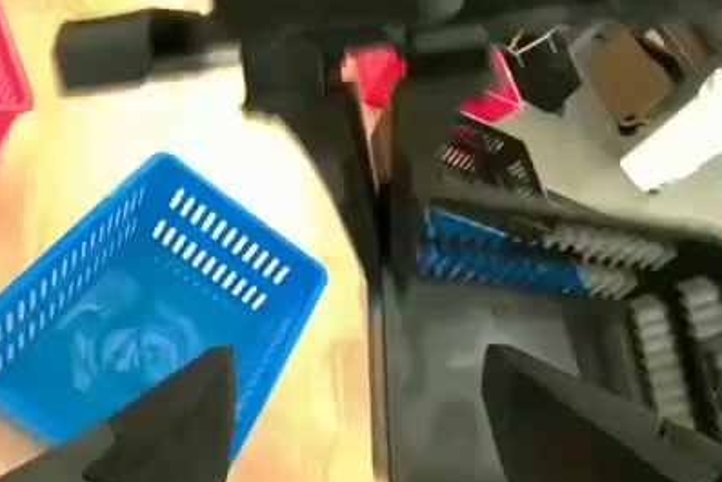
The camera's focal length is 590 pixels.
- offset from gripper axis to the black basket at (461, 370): right 5.2 cm, down 6.7 cm
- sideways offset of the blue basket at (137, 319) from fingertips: left 10.0 cm
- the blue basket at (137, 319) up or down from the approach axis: down
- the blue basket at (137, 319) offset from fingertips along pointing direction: 18.5 cm
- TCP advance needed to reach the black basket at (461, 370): 11.3 cm
